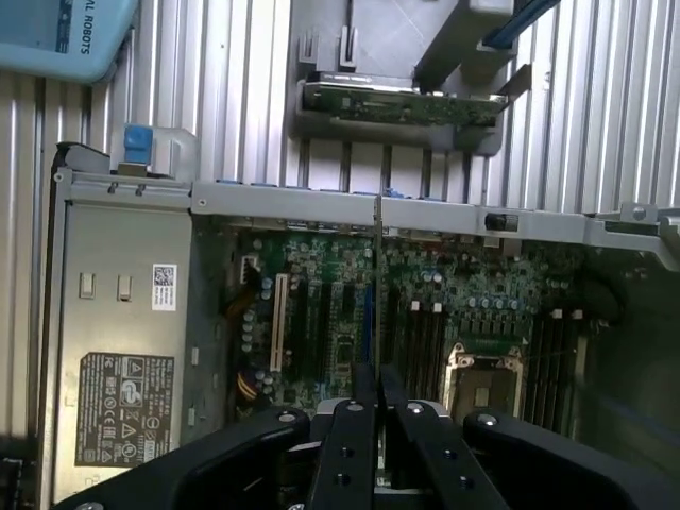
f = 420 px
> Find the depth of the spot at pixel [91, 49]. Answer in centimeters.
33.9
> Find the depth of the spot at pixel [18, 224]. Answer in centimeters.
37.6
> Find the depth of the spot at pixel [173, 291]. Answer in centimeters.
22.9
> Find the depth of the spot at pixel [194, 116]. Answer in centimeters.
38.7
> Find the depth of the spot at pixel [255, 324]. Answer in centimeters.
37.8
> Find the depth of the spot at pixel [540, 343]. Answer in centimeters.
40.0
